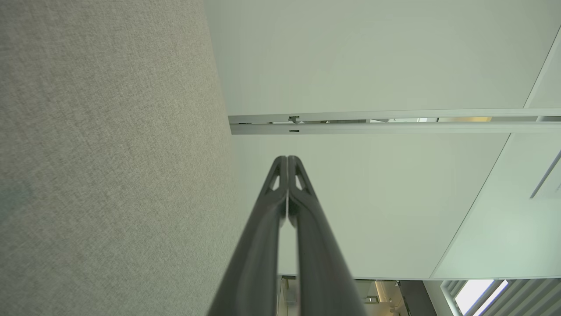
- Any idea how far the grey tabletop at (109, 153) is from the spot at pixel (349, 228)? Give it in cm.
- Somewhere around 104.0 cm.
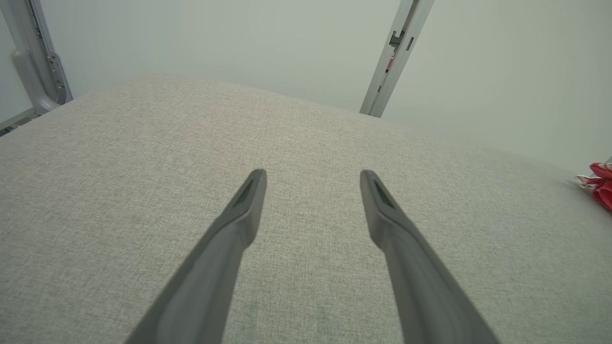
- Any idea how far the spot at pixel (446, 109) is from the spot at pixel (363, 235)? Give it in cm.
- Somewhere around 71.4 cm.
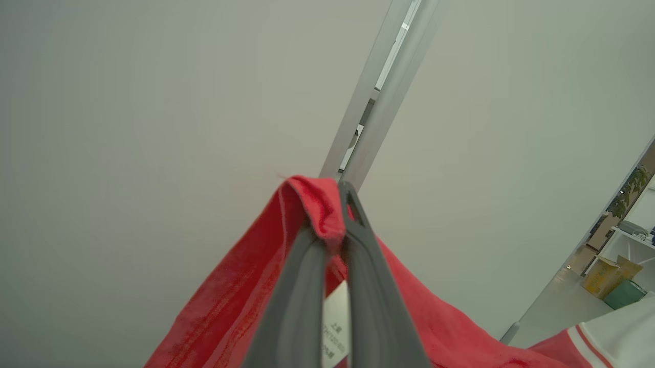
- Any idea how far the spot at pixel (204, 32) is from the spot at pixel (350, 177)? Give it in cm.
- Somewhere around 29.2 cm.
